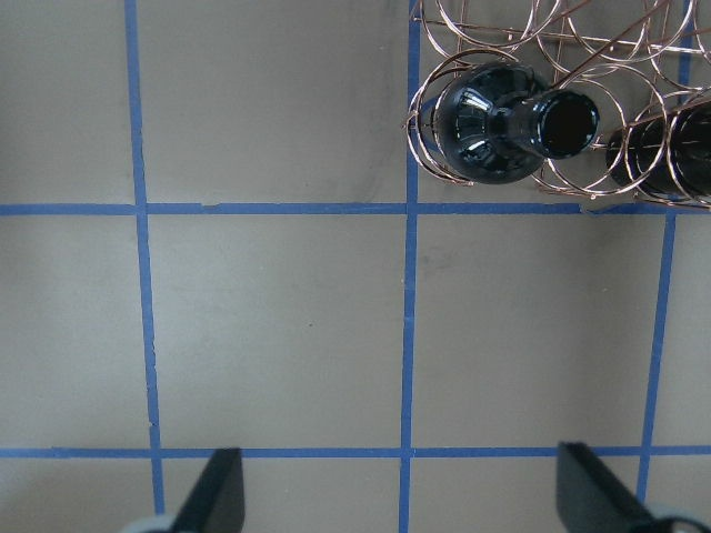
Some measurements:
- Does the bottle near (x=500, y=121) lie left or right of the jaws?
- Right
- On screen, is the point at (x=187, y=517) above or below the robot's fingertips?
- Below
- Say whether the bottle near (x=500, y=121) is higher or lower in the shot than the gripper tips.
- Higher
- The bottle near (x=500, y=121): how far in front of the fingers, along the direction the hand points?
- Approximately 11.4 cm
